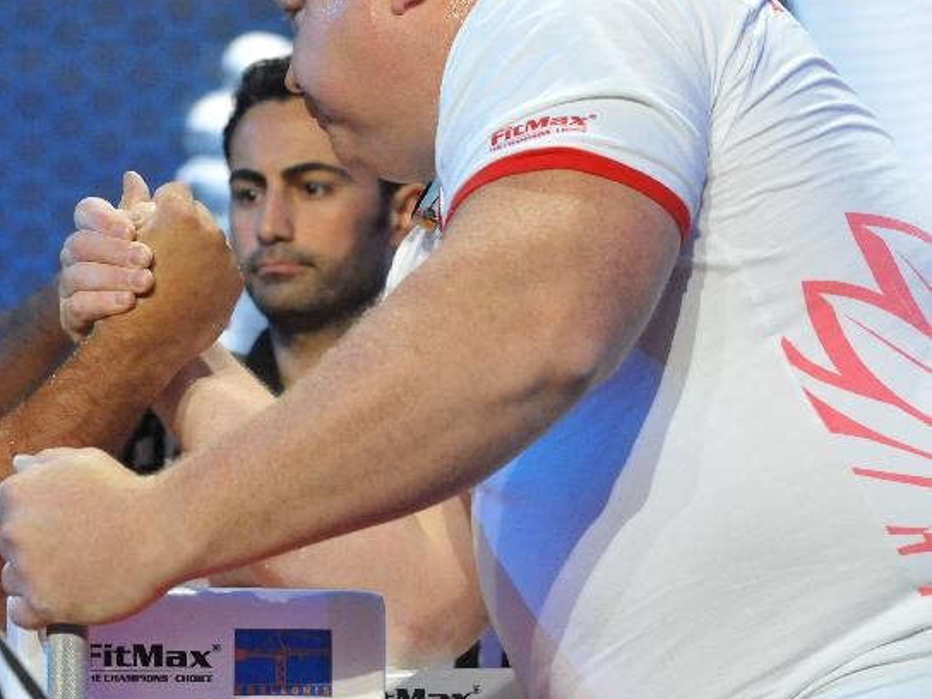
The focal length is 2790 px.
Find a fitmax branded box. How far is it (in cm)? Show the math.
Location: (237, 660)
Edge pixels: (31, 667), (384, 653)
Size in pixels = √((384 - 31)² + (667 - 653)²) = 353 px
True size ≈ 24.6 cm
Depth = focal length × true size / size in pixels = 2790 × 24.6 / 353 = 194.4 cm
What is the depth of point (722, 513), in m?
1.78
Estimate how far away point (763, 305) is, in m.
1.80
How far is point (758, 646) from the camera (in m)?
1.78
